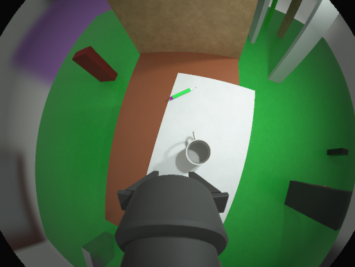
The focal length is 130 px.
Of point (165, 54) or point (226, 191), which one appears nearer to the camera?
point (226, 191)

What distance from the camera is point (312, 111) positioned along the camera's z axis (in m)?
1.146

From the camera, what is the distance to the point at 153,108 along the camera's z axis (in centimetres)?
57.3

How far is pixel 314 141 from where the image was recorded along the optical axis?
1082 millimetres

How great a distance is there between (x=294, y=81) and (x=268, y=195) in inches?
69.84

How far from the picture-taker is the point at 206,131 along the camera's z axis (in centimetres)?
51.6

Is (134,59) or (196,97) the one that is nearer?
(196,97)

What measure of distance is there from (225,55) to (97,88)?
209.8 centimetres

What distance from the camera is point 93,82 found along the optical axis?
1.840m

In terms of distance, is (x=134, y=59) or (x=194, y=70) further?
(x=134, y=59)

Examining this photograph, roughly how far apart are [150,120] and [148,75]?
0.258 metres

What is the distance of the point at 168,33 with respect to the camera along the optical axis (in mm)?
479

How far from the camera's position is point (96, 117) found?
1.673m

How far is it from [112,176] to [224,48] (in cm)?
86.7

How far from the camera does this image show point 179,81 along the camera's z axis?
57.4 centimetres

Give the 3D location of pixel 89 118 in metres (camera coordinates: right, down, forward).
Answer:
(-1.454, -0.245, 1.702)

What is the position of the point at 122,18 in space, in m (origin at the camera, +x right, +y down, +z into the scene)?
(-0.259, -0.547, 0.379)
